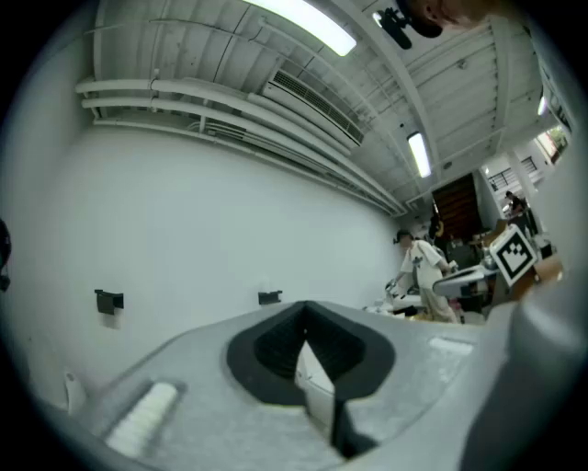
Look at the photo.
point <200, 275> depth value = 90.8 centimetres
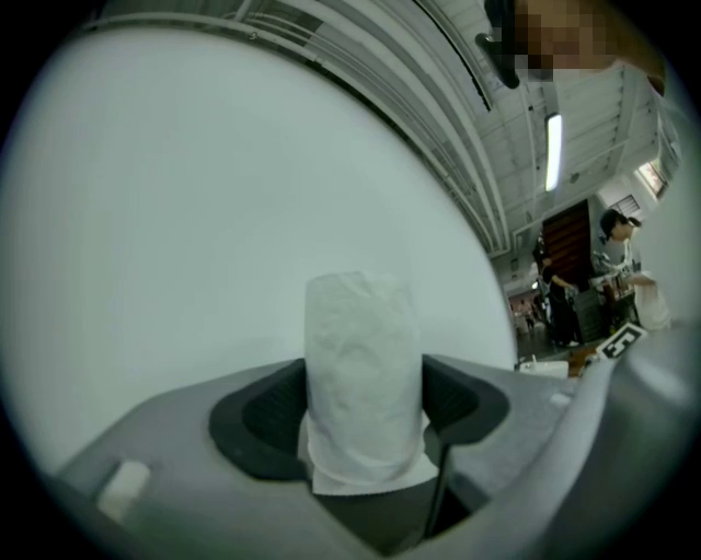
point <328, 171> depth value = 25.0 centimetres
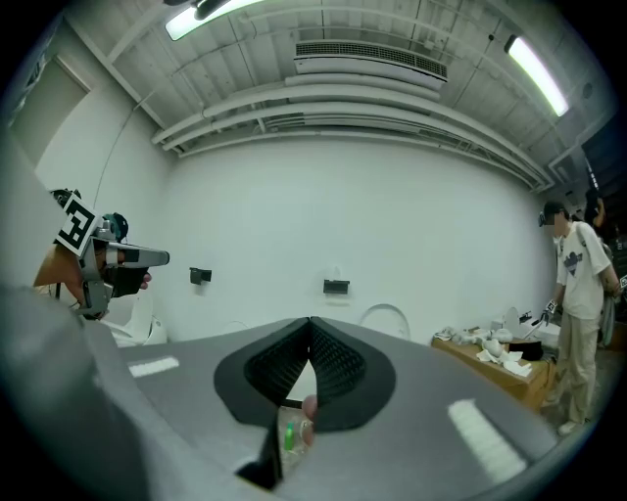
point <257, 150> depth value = 145.4 centimetres
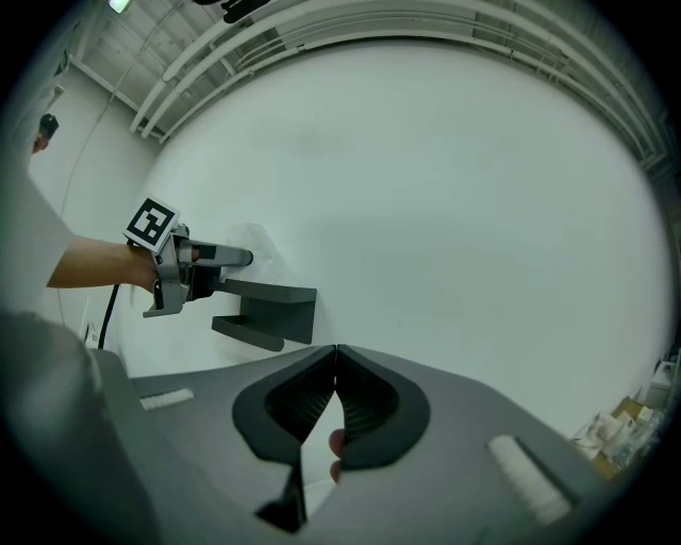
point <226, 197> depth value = 38.3 centimetres
